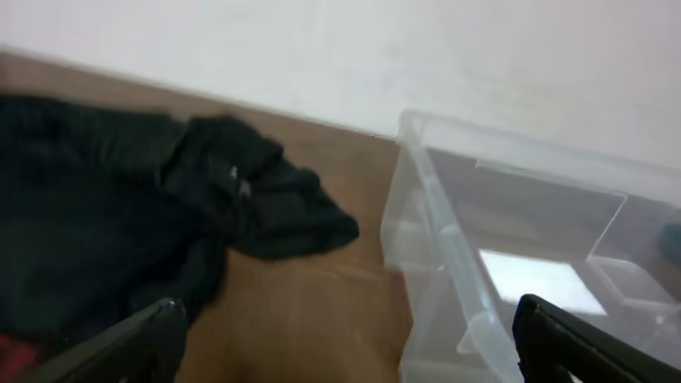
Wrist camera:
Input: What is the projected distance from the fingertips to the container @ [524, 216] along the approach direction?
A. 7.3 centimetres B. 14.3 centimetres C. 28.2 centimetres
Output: C.
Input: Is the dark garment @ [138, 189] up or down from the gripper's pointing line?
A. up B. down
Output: B.
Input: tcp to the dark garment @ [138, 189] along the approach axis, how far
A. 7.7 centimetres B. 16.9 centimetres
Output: B.
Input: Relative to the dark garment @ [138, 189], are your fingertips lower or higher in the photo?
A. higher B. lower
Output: B.
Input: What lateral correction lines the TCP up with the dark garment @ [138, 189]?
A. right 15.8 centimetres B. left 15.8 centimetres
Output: B.
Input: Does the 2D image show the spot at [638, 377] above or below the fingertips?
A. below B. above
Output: A.
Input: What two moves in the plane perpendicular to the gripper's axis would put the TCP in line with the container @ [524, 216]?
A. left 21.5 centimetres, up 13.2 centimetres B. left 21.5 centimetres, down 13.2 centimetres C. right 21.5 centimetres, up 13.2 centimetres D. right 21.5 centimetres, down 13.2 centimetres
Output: D.
